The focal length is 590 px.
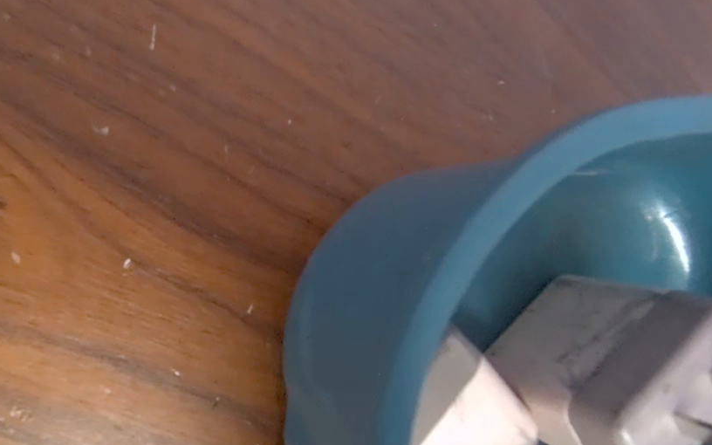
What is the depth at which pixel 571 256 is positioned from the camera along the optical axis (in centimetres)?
18.9

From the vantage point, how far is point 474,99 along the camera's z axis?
6.83 inches

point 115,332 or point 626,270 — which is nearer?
point 115,332

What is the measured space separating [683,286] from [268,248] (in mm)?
135

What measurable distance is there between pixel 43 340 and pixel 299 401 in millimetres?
60

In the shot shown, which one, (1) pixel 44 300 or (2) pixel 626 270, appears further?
(2) pixel 626 270

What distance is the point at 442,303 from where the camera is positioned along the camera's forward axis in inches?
3.64

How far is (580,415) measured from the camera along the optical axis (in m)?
0.152

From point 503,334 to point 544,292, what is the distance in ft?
0.053

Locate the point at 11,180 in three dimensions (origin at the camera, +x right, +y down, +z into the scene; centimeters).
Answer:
(-7.2, -0.9, 11.1)

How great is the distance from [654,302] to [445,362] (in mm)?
53

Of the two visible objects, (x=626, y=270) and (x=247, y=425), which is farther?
(x=626, y=270)

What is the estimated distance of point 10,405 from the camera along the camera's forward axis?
114 millimetres

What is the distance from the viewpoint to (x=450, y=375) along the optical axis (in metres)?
0.144

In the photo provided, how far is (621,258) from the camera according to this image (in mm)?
198

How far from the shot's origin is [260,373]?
0.148 meters

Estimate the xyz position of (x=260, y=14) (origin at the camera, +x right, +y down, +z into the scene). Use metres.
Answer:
(-0.023, -0.044, 0.138)

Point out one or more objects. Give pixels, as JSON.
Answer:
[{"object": "dark teal storage box", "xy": [346, 379]}]
